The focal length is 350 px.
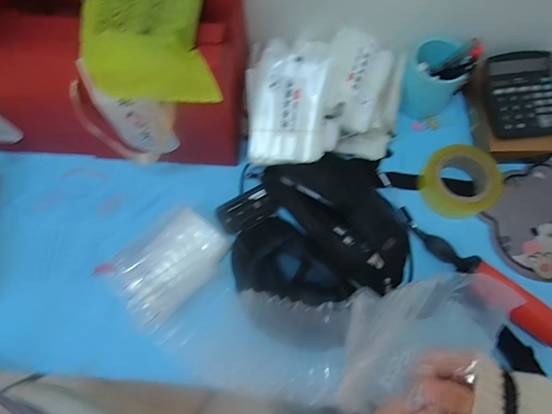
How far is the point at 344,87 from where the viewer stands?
568 mm

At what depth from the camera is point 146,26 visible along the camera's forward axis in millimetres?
391

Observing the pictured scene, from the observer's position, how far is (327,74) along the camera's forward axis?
0.549m

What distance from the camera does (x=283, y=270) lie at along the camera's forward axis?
57.6 centimetres

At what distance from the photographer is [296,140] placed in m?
0.551

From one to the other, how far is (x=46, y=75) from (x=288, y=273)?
458 millimetres

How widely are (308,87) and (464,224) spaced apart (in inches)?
13.60

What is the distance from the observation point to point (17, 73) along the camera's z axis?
0.480 meters

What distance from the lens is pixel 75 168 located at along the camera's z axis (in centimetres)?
62.6

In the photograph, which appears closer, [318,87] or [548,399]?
[548,399]

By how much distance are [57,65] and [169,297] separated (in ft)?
1.207

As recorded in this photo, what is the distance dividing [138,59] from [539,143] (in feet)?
2.075

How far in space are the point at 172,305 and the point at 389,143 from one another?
0.463 metres

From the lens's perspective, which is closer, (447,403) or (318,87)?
(447,403)

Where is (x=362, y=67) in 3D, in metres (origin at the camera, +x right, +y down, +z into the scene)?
(0.141, -0.227, 0.574)

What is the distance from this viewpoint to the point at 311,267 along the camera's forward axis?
575 millimetres

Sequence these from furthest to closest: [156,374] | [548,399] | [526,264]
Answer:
1. [526,264]
2. [156,374]
3. [548,399]

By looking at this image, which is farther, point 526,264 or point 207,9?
point 526,264

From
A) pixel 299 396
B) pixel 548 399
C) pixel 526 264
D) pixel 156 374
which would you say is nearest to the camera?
pixel 548 399

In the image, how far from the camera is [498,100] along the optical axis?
0.607m

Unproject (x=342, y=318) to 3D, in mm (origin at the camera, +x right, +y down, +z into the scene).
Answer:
(92, 155, 488)

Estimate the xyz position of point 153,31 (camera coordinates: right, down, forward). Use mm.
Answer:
(-137, -196, 393)

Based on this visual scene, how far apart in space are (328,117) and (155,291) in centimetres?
38.3
